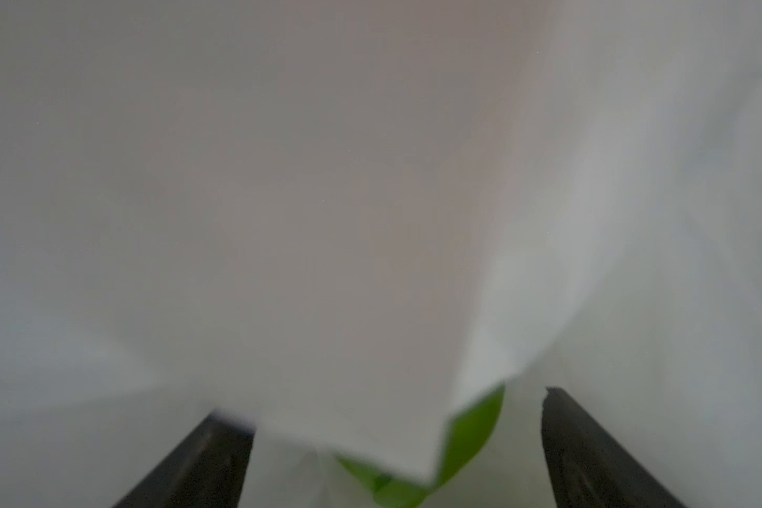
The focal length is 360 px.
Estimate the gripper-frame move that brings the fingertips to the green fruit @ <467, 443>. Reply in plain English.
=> Approximately 3cm right, 5cm down and 2cm forward.
